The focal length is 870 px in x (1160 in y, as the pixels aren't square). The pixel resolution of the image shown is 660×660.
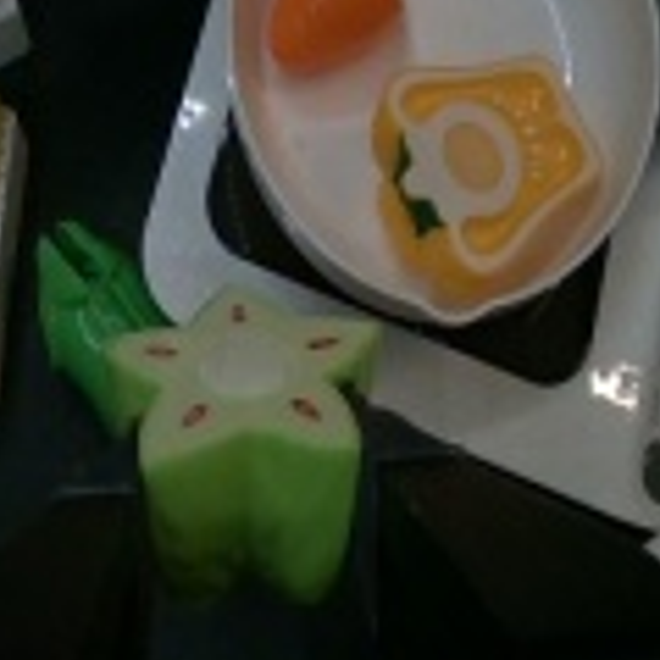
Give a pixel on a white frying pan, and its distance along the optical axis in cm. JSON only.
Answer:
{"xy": [474, 13], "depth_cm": 26.1}

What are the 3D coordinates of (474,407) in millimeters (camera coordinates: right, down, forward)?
(43, 17, 268)

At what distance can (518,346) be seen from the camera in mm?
274

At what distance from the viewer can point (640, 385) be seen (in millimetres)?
276

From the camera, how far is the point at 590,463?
0.885 ft

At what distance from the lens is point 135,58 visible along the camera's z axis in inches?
11.77

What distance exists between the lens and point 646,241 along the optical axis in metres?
0.28

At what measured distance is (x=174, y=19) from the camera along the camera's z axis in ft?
0.99

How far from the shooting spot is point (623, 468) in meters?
0.27

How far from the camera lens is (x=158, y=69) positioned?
0.30 m
